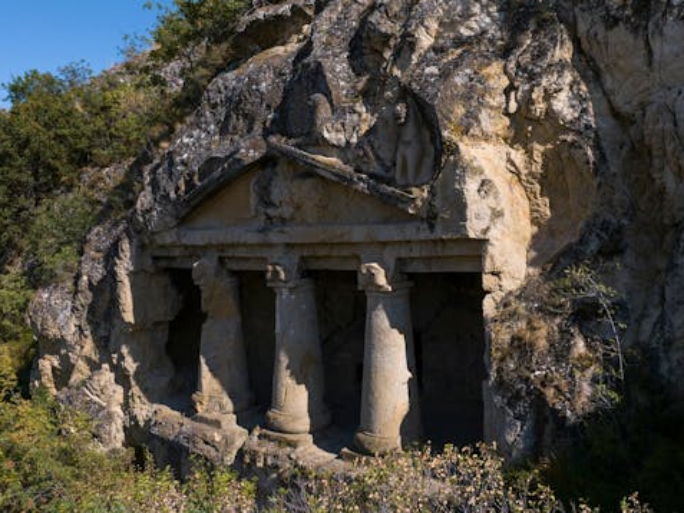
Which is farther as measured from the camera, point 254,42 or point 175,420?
point 254,42

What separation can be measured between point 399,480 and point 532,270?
10.2 ft

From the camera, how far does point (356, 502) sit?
7059 millimetres

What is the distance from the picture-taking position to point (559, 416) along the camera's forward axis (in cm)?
671

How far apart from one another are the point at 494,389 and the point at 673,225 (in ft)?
8.77

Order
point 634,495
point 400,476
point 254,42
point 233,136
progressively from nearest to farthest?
point 634,495 → point 400,476 → point 233,136 → point 254,42

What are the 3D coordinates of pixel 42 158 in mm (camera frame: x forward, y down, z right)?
(17853, -2795, -8529)

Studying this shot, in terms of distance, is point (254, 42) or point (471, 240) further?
point (254, 42)

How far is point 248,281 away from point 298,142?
11.1ft

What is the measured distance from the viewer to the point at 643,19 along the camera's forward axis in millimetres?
7485

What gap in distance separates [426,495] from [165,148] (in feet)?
30.2

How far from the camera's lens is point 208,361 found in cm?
1084

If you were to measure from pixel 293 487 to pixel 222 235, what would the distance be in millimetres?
4039

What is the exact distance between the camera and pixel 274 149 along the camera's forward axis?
9539mm

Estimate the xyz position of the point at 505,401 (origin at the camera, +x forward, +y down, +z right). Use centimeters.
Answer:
(724, 162, 182)

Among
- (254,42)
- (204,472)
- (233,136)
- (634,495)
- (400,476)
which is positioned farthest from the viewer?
(254,42)

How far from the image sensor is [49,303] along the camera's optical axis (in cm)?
1255

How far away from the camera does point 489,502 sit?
619 centimetres

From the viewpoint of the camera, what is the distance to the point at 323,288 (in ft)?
37.1

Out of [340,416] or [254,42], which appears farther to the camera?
[254,42]

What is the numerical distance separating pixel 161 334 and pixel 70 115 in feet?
31.4

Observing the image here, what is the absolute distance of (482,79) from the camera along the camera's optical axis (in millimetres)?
8025

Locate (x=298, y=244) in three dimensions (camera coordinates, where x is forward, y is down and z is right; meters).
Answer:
(9.54, -0.18, -0.65)
